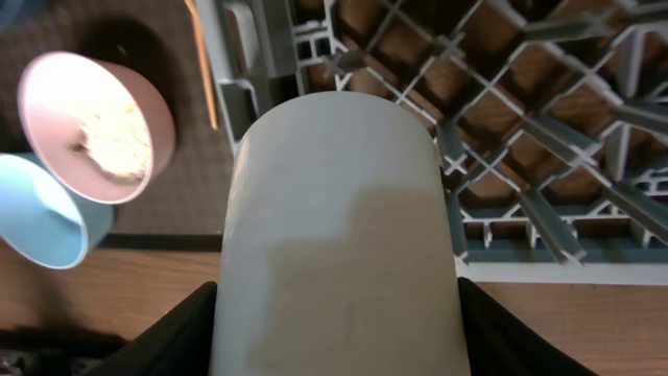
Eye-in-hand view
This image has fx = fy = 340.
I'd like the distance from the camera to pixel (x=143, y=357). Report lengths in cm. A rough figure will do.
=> The camera is 7 cm from pixel (x=143, y=357).
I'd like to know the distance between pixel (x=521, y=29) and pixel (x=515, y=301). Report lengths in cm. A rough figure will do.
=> Roughly 21 cm.
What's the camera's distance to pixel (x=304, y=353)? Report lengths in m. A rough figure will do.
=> 0.07 m, roughly.
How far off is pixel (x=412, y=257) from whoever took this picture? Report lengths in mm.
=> It's 80 mm away.
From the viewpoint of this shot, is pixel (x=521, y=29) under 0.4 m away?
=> yes
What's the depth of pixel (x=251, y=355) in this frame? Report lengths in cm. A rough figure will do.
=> I'd say 7 cm.
